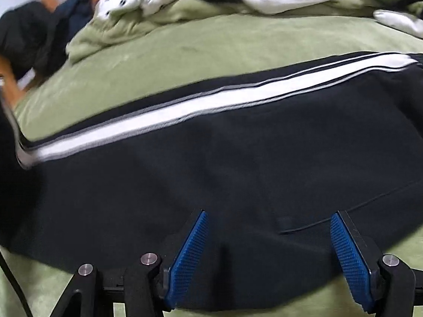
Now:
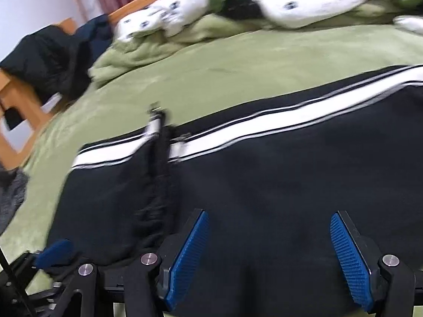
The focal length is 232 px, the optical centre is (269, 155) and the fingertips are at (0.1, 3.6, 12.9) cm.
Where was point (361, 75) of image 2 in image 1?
[329, 58]
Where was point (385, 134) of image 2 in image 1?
[346, 114]
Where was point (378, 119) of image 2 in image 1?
[341, 101]
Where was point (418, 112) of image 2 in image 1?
[384, 97]
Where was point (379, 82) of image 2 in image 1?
[345, 65]
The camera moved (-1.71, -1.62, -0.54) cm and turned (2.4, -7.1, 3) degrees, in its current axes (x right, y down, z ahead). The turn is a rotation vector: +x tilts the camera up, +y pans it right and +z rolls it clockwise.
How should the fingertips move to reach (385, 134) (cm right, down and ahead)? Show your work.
Match in image 1: (346, 114)
Lens distortion: large, but it has little effect on this depth
With the camera's turn undone = (346, 114) rotated by (-2.4, 7.1, -3) degrees = (377, 117)
Disparity in y = 117 - 134 = -17 px
Pixels from centre = 117 - 155 = -38 px
Depth = (focal length * move down - pixels from centre * move ahead) / disparity = (232 * (-1.62) - (-38) * (-0.54)) / (-17) = (-375.84 - 20.52) / (-17) = -396.36 / (-17) = 23.3 cm
Right of the camera ~ 12.9 cm
Down from the camera ~ -2.3 cm
Offset = (right, down, depth) - fingertips = (12.9, -2.3, 23.3) - (0.1, 3.6, 12.9) = (12.8, -5.9, 10.4) cm
Is that point where the fingertips would close? no
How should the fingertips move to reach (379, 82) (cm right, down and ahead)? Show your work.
Match in image 1: (345, 65)
Lens distortion: large, but it has little effect on this depth
With the camera's turn undone = (345, 65) rotated by (-2.4, 7.1, -3) degrees = (372, 67)
Disparity in y = 67 - 82 = -15 px
Pixels from centre = 67 - 155 = -88 px
Depth = (focal length * move down - pixels from centre * move ahead) / disparity = (232 * (-1.62) - (-88) * (-0.54)) / (-15) = (-375.84 - 47.52) / (-15) = -423.36 / (-15) = 28.2 cm
Right of the camera ~ 15.1 cm
Down from the camera ~ -10.1 cm
Offset = (right, down, depth) - fingertips = (15.1, -10.1, 28.2) - (0.1, 3.6, 12.9) = (15.0, -13.7, 15.3) cm
Is that point where the fingertips would close? no
